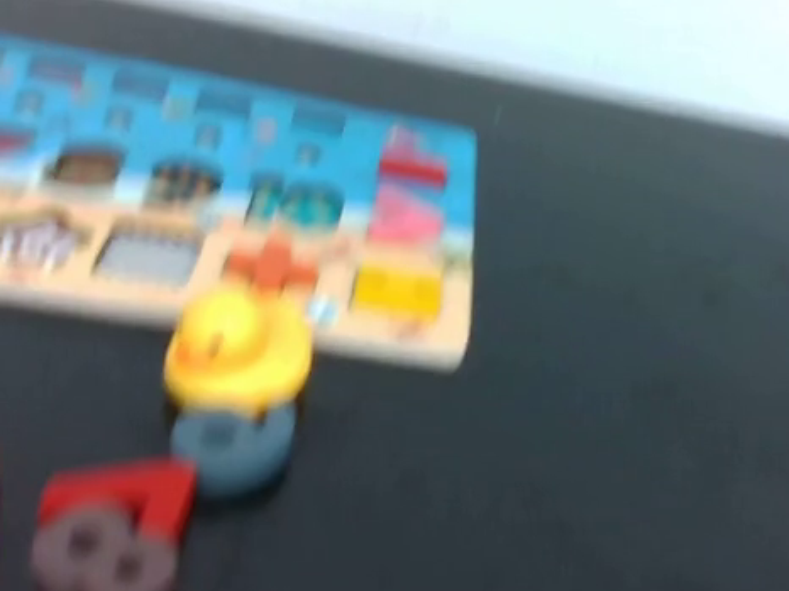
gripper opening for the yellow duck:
2 inches
